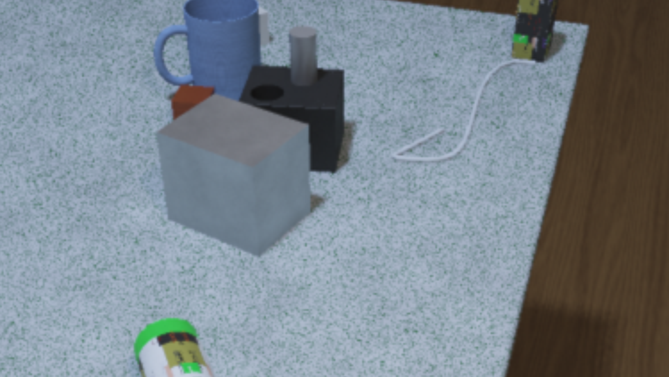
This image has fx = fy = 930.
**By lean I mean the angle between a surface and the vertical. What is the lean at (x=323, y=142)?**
0°.

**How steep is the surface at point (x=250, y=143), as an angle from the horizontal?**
0°.

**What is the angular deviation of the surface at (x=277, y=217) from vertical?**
0°.

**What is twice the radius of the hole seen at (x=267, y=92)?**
3.2 cm.

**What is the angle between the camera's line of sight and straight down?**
56°.

